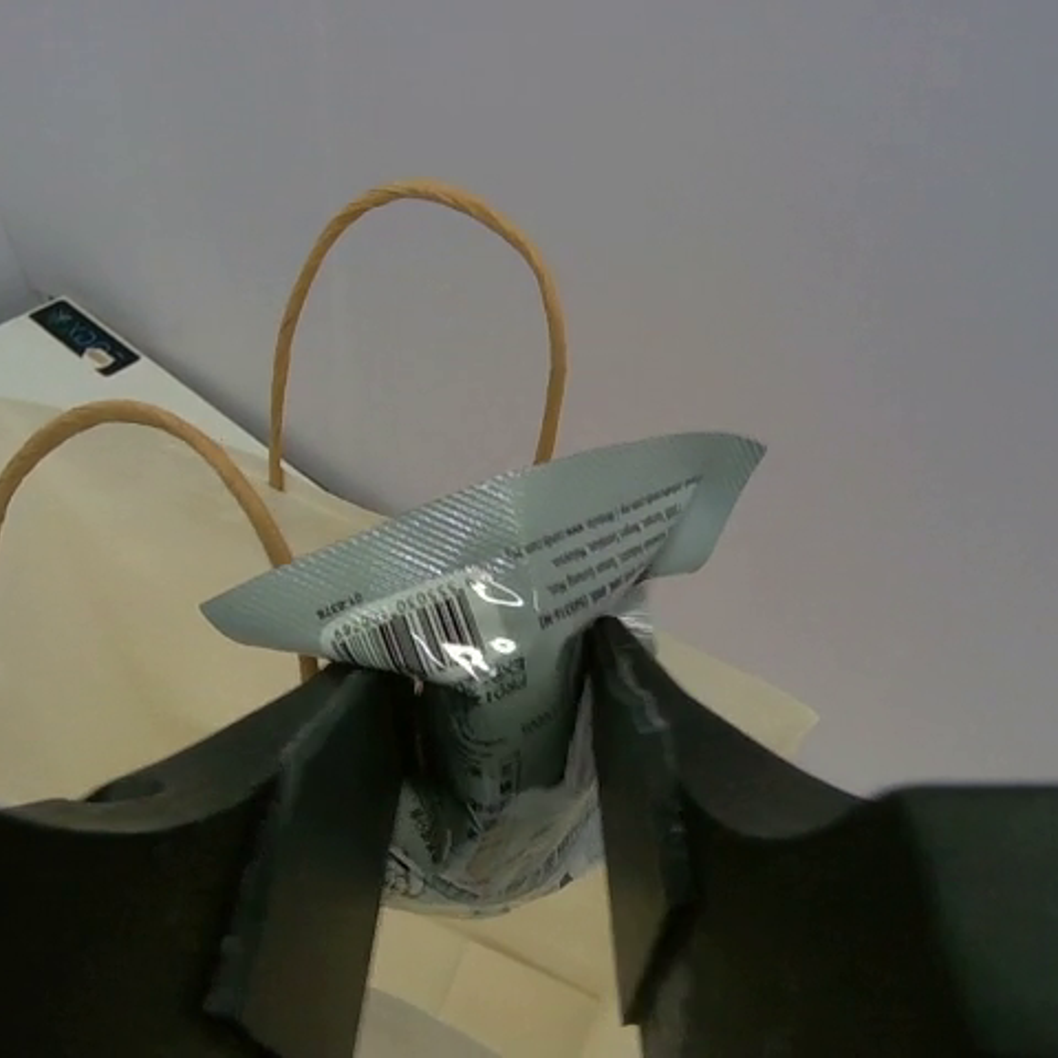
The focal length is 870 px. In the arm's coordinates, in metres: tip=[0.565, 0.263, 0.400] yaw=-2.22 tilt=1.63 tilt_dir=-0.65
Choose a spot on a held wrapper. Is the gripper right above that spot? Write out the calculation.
Held wrapper: at (494, 563)
Going straight down, the gripper lands at: (501, 638)
Offset right in the image ≈ -0.003 m
Offset up in the image ≈ -0.014 m, after correcting for the viewing angle (in raw pixels, the point is above the landing spot)
Image right, in the arm's axes = (cos(yaw), sin(yaw)) = (cos(-2.22), sin(-2.22)) = (-0.605, -0.797)
Image up, in the arm's axes = (-sin(yaw), cos(yaw)) = (0.797, -0.605)
Move = offset right * image right + offset up * image up = -0.003 * (-0.605, -0.797) + (-0.014) * (0.797, -0.605) = (-0.009, 0.011) m
Target = tip + move = (0.565, 0.263) + (-0.009, 0.011) = (0.556, 0.274) m
Length of the move = sqrt((-0.009)^2 + 0.011^2) = 0.014 m
Lined up (within 0.02 m)? 0.014 < 0.02, so yes
